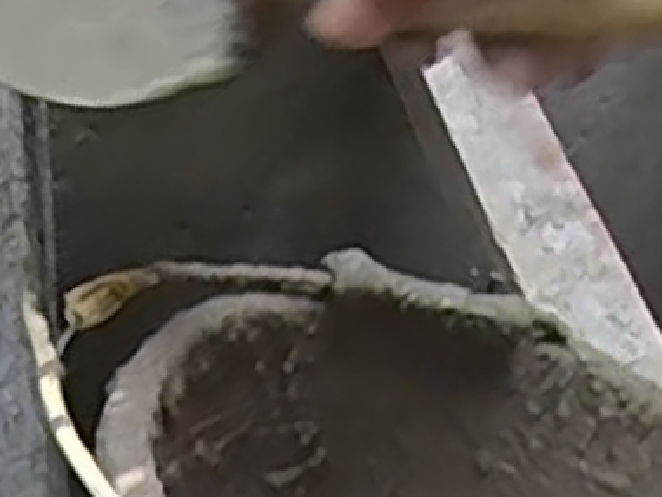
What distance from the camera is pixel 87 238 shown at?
202.9 cm

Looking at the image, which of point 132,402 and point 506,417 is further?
point 506,417

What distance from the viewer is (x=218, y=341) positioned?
1.577 feet

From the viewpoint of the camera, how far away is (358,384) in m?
0.531

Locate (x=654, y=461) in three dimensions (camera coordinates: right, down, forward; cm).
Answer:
(13.3, 8.8, 53.5)

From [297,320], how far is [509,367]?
9.1 centimetres

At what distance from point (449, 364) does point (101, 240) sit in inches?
61.62

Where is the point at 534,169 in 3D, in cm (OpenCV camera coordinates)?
(12.3, -4.8, 78.8)

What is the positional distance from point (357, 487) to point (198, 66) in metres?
0.246

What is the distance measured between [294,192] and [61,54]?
1.646m

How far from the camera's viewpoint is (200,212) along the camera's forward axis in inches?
80.36

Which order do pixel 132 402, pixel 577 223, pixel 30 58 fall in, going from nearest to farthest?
pixel 30 58 < pixel 132 402 < pixel 577 223

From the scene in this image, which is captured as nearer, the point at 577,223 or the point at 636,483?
the point at 636,483

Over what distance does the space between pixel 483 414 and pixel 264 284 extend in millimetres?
114

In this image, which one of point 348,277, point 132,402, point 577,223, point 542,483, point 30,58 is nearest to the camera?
point 30,58

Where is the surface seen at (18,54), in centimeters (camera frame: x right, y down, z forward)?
(-8.8, -5.5, 36.6)

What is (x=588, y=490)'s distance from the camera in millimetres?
548

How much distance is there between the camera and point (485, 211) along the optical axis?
30.31 inches

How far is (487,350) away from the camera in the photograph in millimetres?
521

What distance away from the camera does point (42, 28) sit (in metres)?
0.378

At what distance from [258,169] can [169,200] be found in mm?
152

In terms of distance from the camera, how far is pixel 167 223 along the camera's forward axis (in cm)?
204.7

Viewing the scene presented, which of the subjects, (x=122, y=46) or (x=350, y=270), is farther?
(x=350, y=270)
